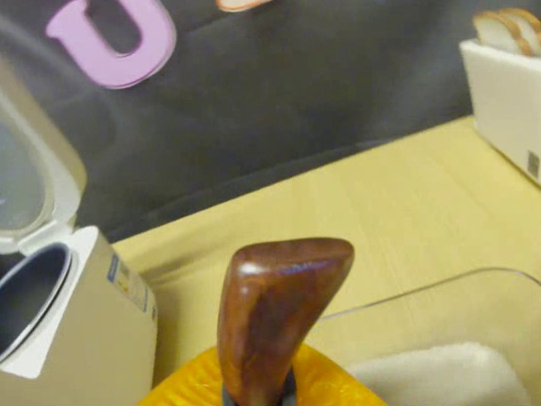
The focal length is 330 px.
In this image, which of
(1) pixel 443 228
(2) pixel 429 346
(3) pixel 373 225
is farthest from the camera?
(3) pixel 373 225

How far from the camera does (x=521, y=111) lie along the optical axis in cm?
28.4

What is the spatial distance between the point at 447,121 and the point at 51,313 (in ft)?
2.448

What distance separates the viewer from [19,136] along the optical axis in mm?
249

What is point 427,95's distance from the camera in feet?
1.867

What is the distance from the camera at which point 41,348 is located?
173 millimetres

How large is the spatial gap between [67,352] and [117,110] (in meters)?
0.609

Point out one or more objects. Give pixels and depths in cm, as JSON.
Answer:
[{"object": "table", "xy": [418, 215], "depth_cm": 38.5}]

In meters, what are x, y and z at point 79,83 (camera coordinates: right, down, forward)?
(-0.431, -0.314, 0.592)

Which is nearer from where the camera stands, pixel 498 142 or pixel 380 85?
pixel 498 142

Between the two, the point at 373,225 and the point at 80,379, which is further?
the point at 373,225

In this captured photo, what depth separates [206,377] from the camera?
10.0cm

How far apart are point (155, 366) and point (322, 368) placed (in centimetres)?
32.8

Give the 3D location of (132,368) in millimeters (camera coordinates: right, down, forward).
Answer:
(-133, 181, 252)

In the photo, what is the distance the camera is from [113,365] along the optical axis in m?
0.229

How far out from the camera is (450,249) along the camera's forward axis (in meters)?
0.319

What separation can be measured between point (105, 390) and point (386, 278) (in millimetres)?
308

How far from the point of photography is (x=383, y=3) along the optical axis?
1.537ft
